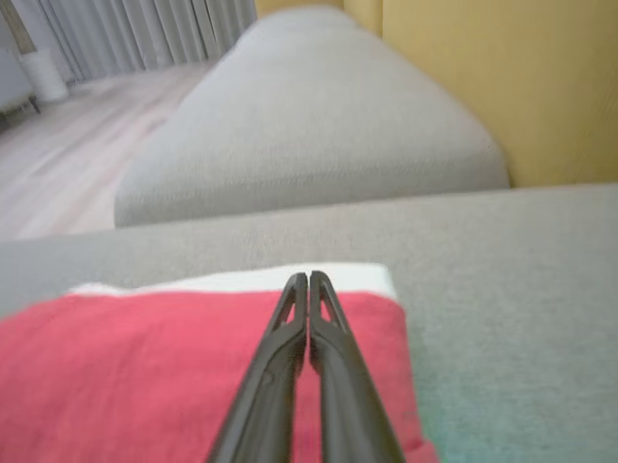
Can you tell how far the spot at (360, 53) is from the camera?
About 79.8 centimeters.

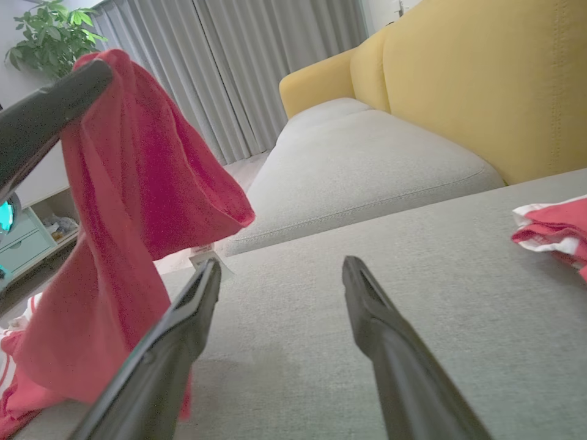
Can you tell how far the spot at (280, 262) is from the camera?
About 37.6 centimeters.

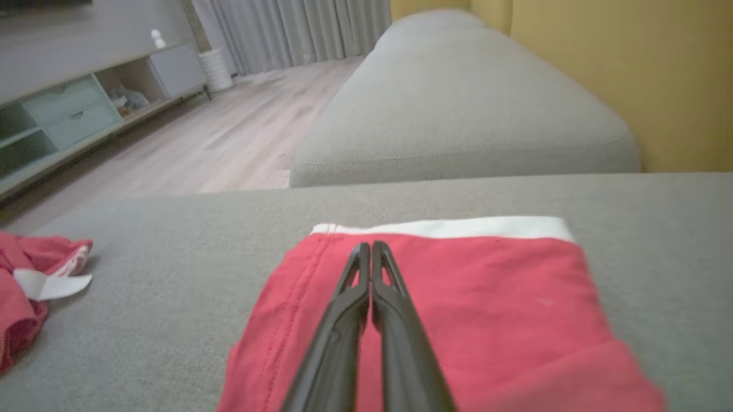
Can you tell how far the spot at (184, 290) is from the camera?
About 21.9 centimeters.

